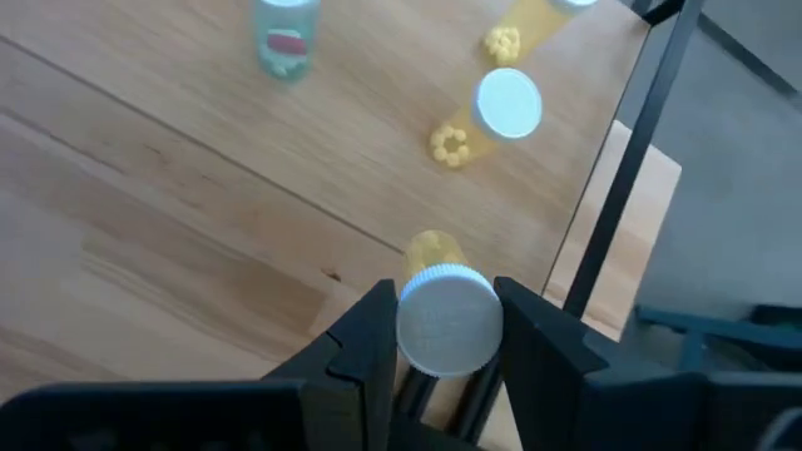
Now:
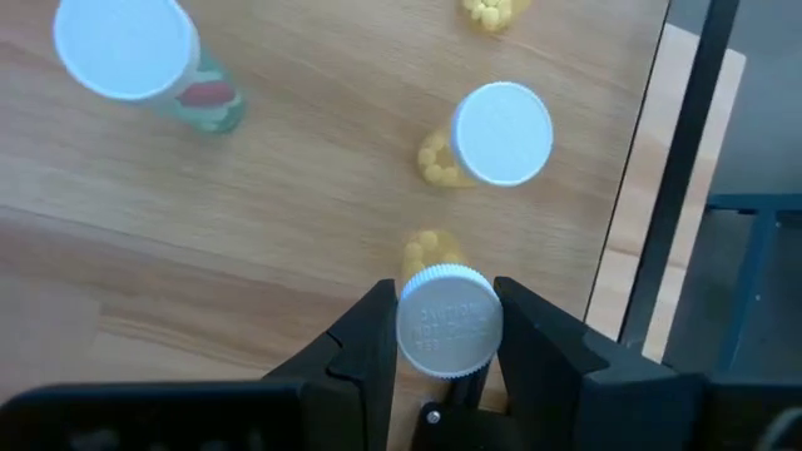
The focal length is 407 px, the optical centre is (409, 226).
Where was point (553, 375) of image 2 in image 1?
on the gripper
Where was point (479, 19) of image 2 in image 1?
[494, 54]
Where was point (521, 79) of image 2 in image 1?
hidden
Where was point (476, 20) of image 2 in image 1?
[492, 55]
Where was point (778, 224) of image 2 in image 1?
[704, 347]
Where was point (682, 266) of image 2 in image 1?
[619, 328]
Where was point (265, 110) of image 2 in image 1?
[323, 74]
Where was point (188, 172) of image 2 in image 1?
[252, 102]
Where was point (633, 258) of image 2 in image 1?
hidden
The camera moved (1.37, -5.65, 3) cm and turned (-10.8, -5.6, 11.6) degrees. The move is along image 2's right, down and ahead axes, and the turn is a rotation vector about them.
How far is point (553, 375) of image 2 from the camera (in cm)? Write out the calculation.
In image 1: it moves with the camera, so can't triangulate
Depth ≈ 6.8 cm
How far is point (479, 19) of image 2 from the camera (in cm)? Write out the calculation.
In image 1: (494, 54)
Lens distortion: small
Without the rotation = (494, 54) rotated by (10.8, 5.6, -11.6) degrees = (498, -71)
Shift in y = -71 − 19 = -90 px
Pixels from centre = -71 − 226 = -297 px
Depth = (focal length × move down − pixels from centre × move ahead) / shift = (407 × (-5.65) − (-297) × 3) / (-90) = (-2299.55 − (-891)) / (-90) = -1408.55 / (-90) = 15.7 cm
